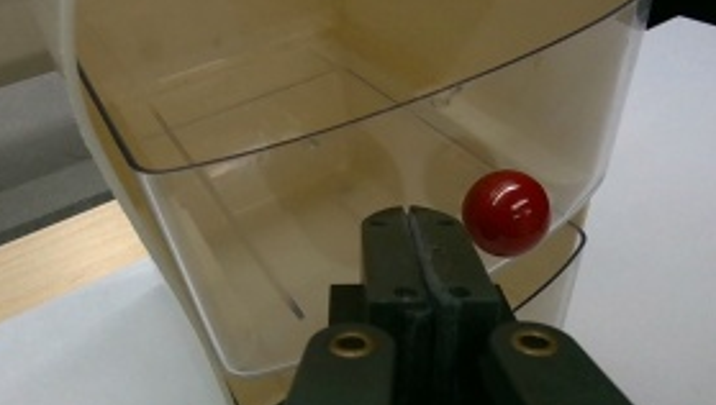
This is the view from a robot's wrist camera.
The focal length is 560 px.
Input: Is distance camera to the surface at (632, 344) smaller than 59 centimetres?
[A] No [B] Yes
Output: B
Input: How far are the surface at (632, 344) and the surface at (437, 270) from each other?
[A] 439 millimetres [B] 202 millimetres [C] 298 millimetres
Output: B
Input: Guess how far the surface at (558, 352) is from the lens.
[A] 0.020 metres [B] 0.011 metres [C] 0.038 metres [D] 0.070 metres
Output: D
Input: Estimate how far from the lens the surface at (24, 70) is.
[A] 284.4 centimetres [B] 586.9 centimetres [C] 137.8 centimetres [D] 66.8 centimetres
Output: C
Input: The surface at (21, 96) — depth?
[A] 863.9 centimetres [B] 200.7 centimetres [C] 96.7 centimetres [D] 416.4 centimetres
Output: B
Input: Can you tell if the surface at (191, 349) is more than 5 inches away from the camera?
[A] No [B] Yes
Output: B
